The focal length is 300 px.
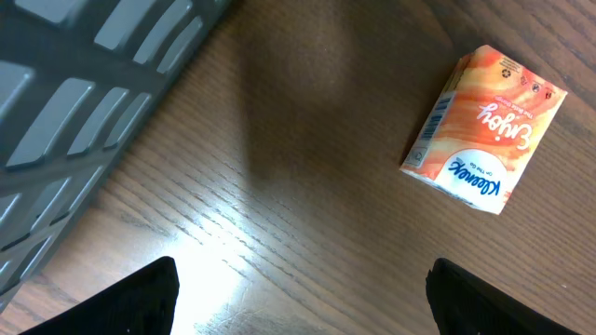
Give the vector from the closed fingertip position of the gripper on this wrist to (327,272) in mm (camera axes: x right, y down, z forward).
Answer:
(18, 30, 91)

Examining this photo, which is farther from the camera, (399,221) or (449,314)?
(399,221)

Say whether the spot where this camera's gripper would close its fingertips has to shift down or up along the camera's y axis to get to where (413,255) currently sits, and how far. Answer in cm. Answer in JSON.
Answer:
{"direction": "down", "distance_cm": 2.1}

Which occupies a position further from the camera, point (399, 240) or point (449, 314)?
point (399, 240)

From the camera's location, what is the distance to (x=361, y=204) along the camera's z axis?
0.600ft

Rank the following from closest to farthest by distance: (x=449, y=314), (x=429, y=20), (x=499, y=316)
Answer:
(x=499, y=316) → (x=449, y=314) → (x=429, y=20)

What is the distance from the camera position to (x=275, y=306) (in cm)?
18.6

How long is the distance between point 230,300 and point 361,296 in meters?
0.081

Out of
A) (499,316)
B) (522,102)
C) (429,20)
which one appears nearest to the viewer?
(499,316)

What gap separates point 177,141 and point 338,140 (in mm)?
94

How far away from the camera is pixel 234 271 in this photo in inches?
7.20

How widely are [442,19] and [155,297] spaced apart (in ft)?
0.651

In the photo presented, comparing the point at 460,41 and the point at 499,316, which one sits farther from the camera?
the point at 460,41

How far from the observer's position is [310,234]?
183mm

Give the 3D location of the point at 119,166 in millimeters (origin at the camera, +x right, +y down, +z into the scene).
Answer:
(-104, -1, 174)

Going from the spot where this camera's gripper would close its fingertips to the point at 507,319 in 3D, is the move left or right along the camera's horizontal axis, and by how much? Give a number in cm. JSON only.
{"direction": "right", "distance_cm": 4.3}

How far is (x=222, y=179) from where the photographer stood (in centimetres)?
17.8

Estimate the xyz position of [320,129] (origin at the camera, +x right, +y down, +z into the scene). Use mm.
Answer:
(12, -22, 178)

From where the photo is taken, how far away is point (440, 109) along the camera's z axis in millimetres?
165

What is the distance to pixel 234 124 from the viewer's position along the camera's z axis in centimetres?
17.5

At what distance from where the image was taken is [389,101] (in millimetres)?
178

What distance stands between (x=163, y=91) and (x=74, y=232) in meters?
0.099

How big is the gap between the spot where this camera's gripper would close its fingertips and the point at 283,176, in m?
0.089

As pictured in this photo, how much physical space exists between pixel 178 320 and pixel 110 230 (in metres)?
0.068

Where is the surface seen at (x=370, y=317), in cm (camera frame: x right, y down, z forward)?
(4.4, 9.5, 19.0)

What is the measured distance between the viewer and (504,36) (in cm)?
17.9

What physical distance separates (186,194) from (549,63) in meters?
0.232
